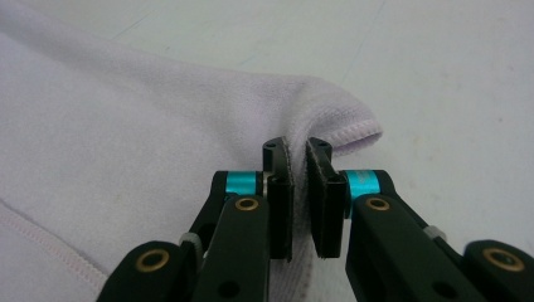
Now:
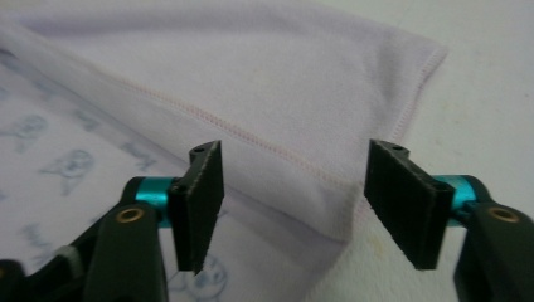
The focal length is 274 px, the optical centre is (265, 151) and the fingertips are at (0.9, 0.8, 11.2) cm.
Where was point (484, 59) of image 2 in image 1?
[452, 81]
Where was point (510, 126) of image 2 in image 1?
[488, 157]
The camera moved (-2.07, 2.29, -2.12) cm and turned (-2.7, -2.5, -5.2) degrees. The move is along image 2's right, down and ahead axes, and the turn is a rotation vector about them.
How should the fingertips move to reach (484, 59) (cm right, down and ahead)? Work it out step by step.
Same point in image 1: (452, 81)
Lens distortion: small
Without the rotation = (452, 81) rotated by (2.7, 2.5, 5.2) degrees = (479, 83)
Parallax in y = 83 - 59 = 24 px
Pixels from centre = 83 - 151 = -68 px
Depth = (focal length * move down - pixels from centre * move ahead) / parallax = (274 * 2.29 - (-68) * (-2.12)) / 24 = (627.46 - 144.16) / 24 = 483.3 / 24 = 20.1 cm
Right of the camera = (x - centre x) * depth / focal length = (484 - 265) * 20.1 / 274 = 16.1 cm
Down from the camera = (y - centre y) * depth / focal length = (59 - 151) * 20.1 / 274 = -6.7 cm
Offset = (right, down, depth) - fingertips = (16.1, -6.7, 20.1) - (0.9, 0.8, 11.2) = (15.2, -7.5, 8.9) cm
Would the fingertips close on that exact spot? no
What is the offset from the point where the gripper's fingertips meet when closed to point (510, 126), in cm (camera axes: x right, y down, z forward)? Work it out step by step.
Same point in image 1: (488, 157)
Lens distortion: small
Without the rotation = (488, 157) rotated by (2.7, 2.5, 5.2) degrees = (507, 166)
Parallax in y = 166 - 126 = 40 px
Pixels from centre = 166 - 151 = 15 px
Depth = (focal length * move down - pixels from centre * move ahead) / parallax = (274 * 2.29 - 15 * (-2.12)) / 40 = (627.46 - (-31.8)) / 40 = 659.26 / 40 = 16.5 cm
Right of the camera = (x - centre x) * depth / focal length = (510 - 265) * 16.5 / 274 = 14.8 cm
Down from the camera = (y - centre y) * depth / focal length = (126 - 151) * 16.5 / 274 = -1.5 cm
Offset = (right, down, depth) - fingertips = (14.8, -1.5, 16.5) - (0.9, 0.8, 11.2) = (13.9, -2.3, 5.3) cm
Would the fingertips close on that exact spot? no
